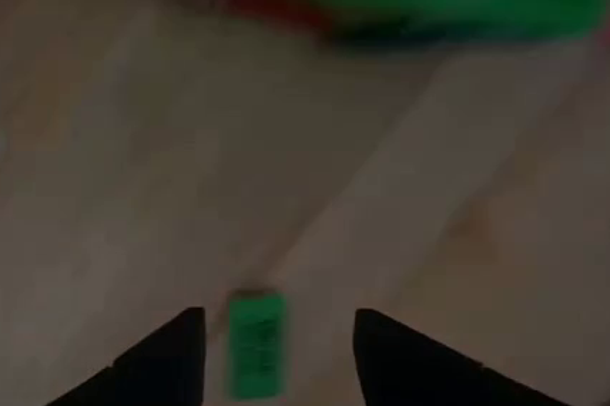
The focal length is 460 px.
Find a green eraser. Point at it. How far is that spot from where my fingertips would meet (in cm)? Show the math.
Where the fingertips would meet: at (286, 332), depth ≈ 11.0 cm
Green eraser: at (255, 344), depth ≈ 19.4 cm
Ahead = object depth - fingertip depth = 19.4 - 11.0 = 8.4 cm
Right of the fingertips ≈ -0.5 cm
Down from the fingertips ≈ 2.0 cm
Straight-line distance = sqrt(ahead^2 + right^2 + down^2) = sqrt(8.4^2 + (-0.5)^2 + 2.0^2) = 8.6 cm
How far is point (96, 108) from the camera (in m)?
0.156
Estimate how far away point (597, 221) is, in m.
0.212
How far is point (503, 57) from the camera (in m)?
0.177
